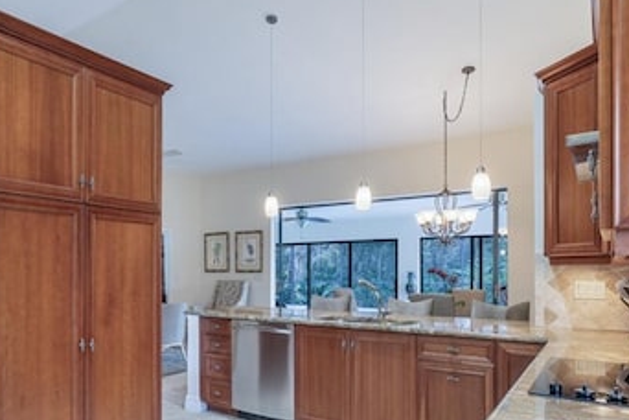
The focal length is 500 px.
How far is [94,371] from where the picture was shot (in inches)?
99.5

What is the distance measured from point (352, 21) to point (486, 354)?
2677mm

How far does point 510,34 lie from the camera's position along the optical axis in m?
4.54

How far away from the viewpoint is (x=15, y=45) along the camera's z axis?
7.32 feet

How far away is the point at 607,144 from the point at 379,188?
640 centimetres

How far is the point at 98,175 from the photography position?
264 centimetres

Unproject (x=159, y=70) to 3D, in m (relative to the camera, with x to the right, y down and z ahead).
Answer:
(-1.58, -1.39, 4.90)

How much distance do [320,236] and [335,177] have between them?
315cm

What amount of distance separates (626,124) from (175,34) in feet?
12.8

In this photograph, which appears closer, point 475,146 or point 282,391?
point 282,391

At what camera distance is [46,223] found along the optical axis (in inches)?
91.4

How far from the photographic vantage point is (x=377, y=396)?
11.6ft

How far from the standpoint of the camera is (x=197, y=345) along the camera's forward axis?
4291mm

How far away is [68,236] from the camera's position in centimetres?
243

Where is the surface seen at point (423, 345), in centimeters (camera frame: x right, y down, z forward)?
(68, 90, 342)

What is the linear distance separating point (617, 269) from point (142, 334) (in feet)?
9.49

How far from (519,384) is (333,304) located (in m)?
3.86

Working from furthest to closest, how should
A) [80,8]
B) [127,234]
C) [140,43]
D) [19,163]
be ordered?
[140,43]
[80,8]
[127,234]
[19,163]

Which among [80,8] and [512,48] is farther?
[512,48]

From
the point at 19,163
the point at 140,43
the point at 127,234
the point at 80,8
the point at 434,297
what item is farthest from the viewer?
the point at 434,297

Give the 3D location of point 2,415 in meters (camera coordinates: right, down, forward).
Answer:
(-1.46, 0.97, 2.03)

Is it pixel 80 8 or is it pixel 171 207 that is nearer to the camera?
pixel 80 8

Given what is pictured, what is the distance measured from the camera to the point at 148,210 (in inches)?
118
